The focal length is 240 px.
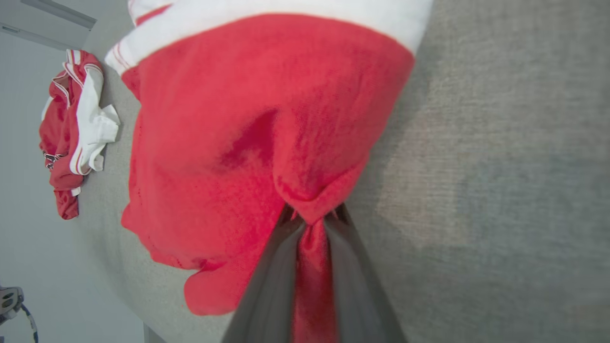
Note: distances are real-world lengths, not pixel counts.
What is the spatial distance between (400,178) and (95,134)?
0.329m

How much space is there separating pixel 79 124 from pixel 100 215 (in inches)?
4.73

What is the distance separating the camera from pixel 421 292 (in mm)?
95

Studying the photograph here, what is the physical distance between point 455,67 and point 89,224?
1.552 ft

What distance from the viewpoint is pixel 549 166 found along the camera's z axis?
0.246 feet

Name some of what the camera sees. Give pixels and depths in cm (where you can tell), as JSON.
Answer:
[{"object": "jersey", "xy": [71, 134], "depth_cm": 30.5}, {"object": "table", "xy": [501, 143], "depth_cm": 8.2}, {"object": "garment", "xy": [238, 119]}]

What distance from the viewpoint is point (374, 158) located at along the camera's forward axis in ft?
0.344

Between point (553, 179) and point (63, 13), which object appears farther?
point (63, 13)

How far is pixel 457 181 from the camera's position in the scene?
89 mm

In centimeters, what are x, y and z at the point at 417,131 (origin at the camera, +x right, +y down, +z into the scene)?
(4.7, -1.6, 9.6)

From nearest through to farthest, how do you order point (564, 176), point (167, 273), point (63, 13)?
point (564, 176) → point (167, 273) → point (63, 13)

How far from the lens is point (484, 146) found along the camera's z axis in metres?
0.085

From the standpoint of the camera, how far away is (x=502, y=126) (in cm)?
8.2

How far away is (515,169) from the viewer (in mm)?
80

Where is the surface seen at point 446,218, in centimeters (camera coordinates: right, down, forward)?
(5.5, 1.9, 9.0)

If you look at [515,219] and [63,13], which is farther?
[63,13]

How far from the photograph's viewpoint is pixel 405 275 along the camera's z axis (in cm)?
9.8

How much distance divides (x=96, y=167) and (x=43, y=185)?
0.568 m
